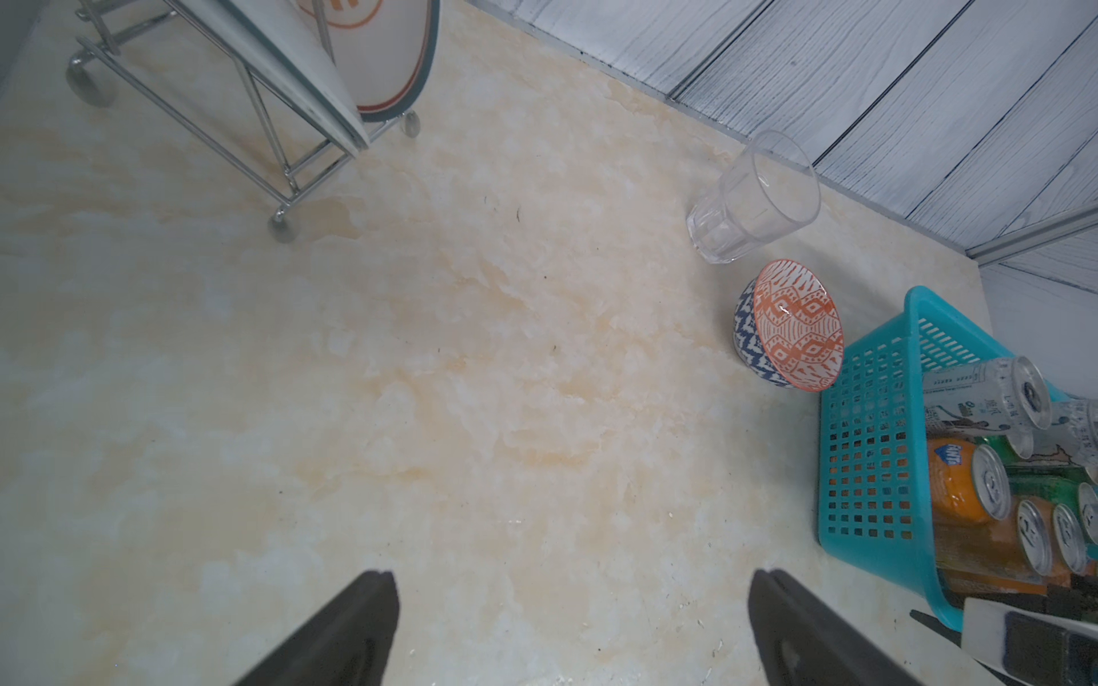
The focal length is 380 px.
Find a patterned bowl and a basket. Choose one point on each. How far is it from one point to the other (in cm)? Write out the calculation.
Patterned bowl: at (787, 315), depth: about 36.9 cm
Basket: at (875, 479), depth: about 32.4 cm
Gap in the image plane: about 14.2 cm
Depth gap = 36.9 - 32.4 = 4.5 cm
Distance = sqrt(gap in the image plane^2 + depth gap^2) = sqrt(14.2^2 + 4.5^2) = 14.9 cm
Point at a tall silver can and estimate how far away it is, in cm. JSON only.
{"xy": [981, 398], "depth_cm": 32.3}
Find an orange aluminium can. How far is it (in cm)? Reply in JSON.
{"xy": [970, 489], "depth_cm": 31.0}
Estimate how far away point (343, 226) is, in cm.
25.5
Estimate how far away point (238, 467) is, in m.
0.208
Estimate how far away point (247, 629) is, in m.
0.196
